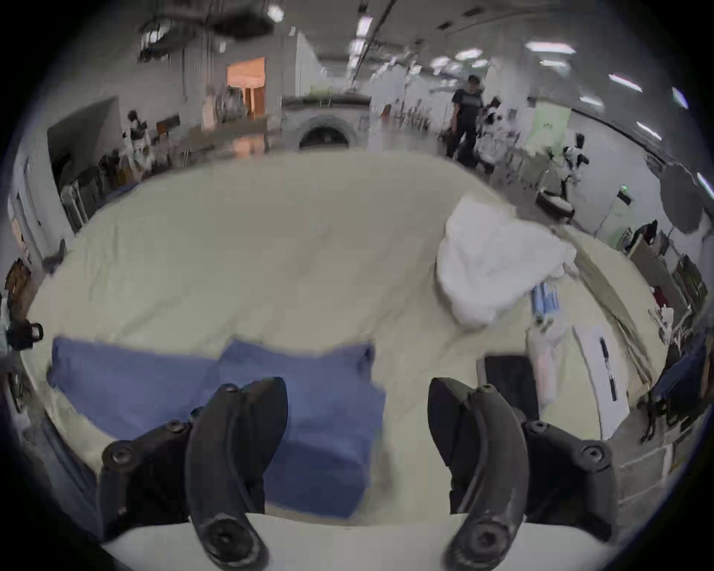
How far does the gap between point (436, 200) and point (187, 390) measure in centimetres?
61.0

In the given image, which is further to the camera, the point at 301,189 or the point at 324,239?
the point at 301,189

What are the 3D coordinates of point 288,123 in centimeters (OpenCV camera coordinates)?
(-44.6, -105.7, 107.4)

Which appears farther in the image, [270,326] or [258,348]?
[270,326]

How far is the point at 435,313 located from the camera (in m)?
0.264

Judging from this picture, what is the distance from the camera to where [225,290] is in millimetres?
272

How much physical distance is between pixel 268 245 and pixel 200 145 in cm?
136.7

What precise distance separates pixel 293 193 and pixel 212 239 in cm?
22.1

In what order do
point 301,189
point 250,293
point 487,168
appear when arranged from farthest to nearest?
point 487,168 → point 301,189 → point 250,293

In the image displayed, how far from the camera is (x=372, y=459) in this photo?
0.508 ft

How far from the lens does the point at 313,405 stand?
17.9cm

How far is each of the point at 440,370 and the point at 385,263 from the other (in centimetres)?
17.3

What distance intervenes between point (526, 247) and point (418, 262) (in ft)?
0.866

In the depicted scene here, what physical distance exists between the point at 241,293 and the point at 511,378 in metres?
0.373

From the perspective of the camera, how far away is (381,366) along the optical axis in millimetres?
219

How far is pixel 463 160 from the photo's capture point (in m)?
3.216

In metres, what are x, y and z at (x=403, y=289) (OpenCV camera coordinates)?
(0.065, 0.005, 0.288)

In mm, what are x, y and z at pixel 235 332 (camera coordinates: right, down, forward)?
(-151, 59, 233)

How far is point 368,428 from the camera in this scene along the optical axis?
172 millimetres

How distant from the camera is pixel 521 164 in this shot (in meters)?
3.449

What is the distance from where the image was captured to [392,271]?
1.014 feet

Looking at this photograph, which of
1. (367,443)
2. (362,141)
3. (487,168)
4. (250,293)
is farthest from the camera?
(487,168)

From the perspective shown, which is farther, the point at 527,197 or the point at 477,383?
the point at 527,197
